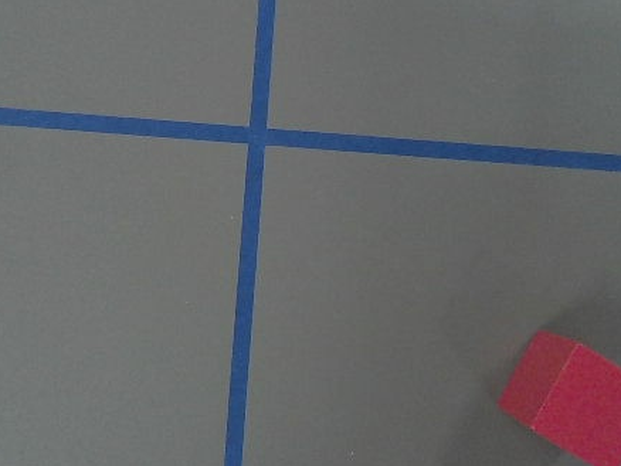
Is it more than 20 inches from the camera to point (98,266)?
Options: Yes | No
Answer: No
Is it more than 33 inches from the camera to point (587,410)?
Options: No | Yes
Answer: No
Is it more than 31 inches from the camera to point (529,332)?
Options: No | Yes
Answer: No
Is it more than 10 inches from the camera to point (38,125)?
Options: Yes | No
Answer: Yes
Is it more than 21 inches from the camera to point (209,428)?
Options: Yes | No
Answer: No
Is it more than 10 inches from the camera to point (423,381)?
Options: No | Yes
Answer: Yes
